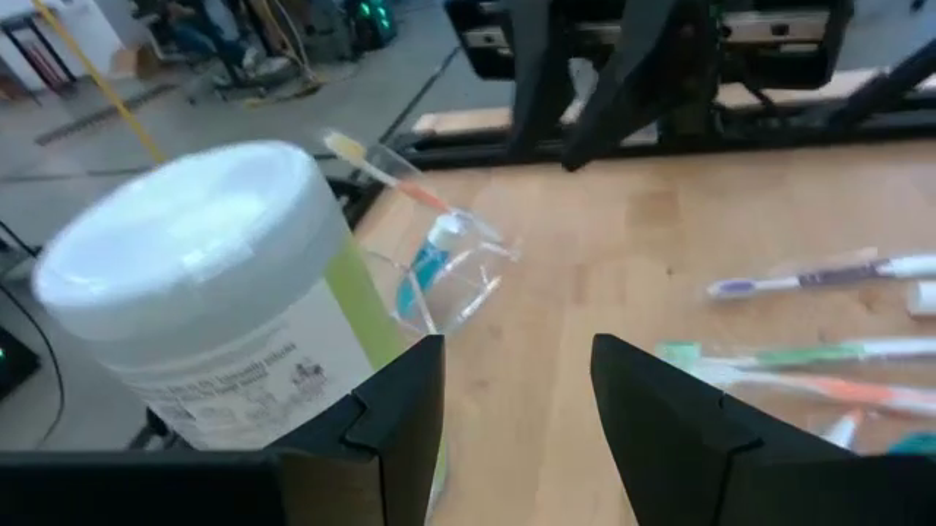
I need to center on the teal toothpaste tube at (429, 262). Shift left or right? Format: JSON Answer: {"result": "left"}
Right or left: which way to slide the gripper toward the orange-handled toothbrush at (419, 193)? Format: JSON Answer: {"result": "left"}
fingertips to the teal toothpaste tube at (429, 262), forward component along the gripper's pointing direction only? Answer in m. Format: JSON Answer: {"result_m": 0.264}
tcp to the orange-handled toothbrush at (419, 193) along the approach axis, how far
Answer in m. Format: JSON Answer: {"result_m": 0.327}
